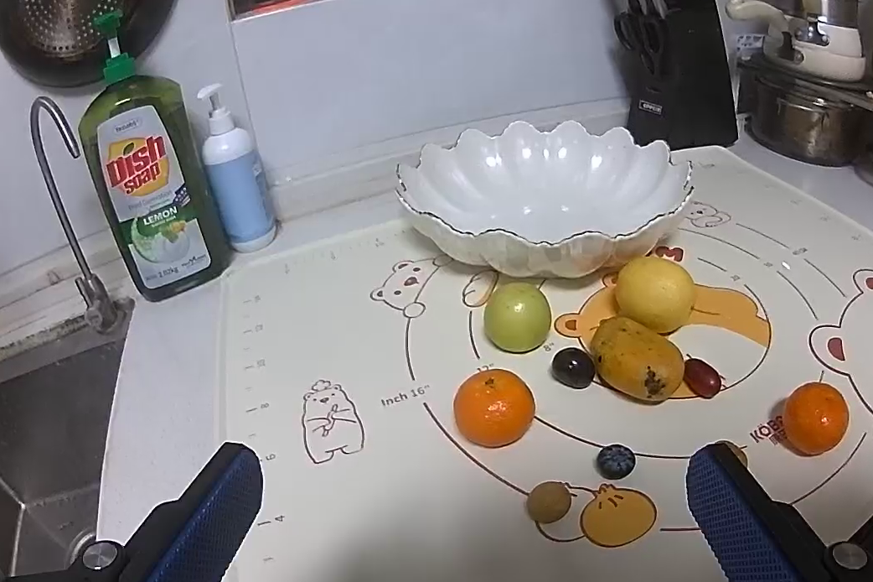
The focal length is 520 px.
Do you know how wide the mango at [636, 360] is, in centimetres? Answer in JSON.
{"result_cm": 4.4}
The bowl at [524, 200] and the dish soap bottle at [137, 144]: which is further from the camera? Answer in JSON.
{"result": "bowl"}
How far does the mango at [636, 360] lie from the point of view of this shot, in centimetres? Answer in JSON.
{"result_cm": 30.4}
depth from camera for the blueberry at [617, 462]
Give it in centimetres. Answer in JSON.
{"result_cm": 27.0}
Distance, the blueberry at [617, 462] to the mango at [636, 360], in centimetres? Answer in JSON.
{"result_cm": 6.7}
